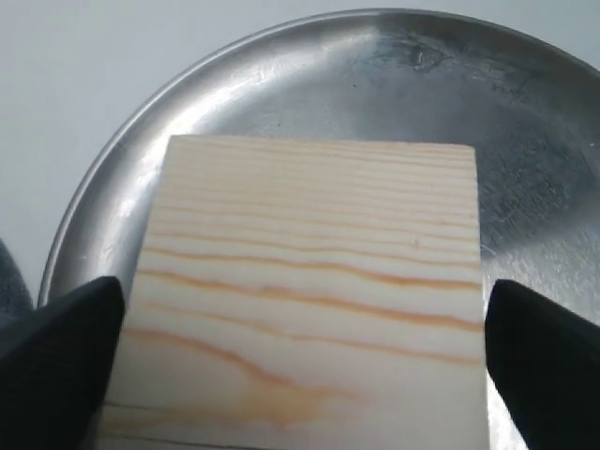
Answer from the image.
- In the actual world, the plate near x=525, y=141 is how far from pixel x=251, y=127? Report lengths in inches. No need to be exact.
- approx. 5 in
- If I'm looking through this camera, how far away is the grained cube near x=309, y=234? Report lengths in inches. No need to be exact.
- approx. 4 in
